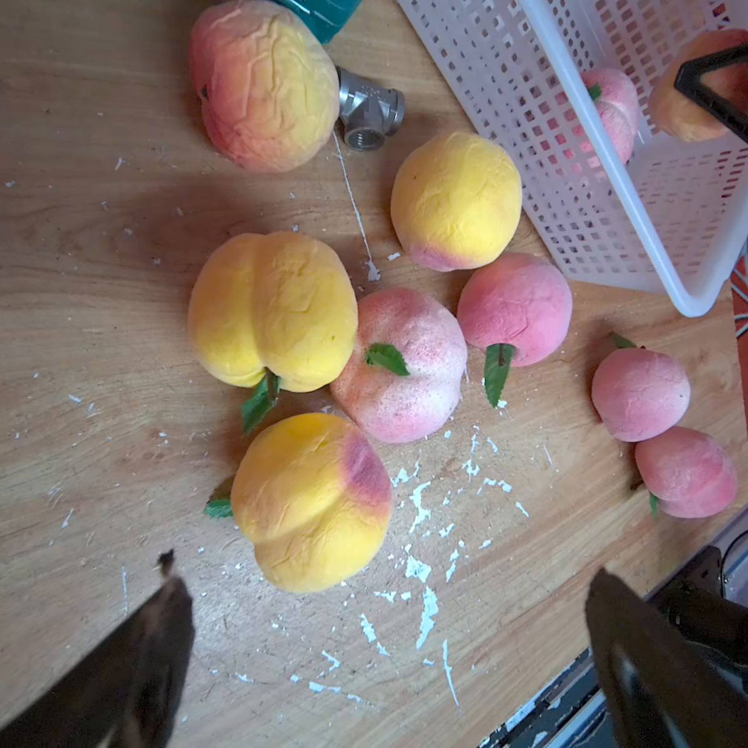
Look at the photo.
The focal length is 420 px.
(1) How far forward, along the gripper's axis, is the pink peach seen at (401, 409) from the tips of the jaws? Round it.
Solution: 0.12 meters
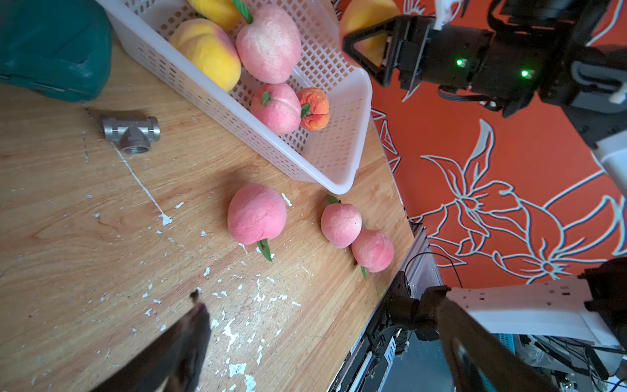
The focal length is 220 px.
(2) How far forward, along the gripper's axis, is the pink peach seen at (340, 221) from the tips of the jaws? Round it.
Solution: 0.25 meters
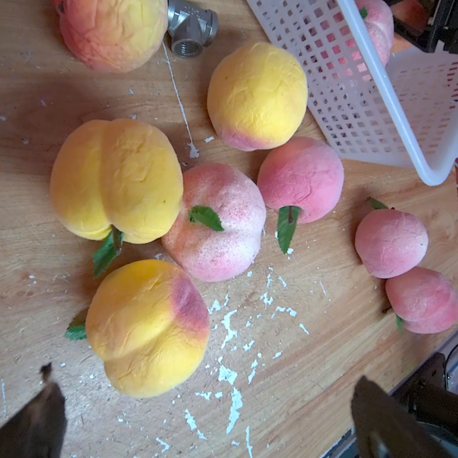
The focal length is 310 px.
(3) How far forward, along the gripper's axis, is the pink peach seen at (214, 254) from the tips of the jaws? Round it.
Solution: 0.11 meters
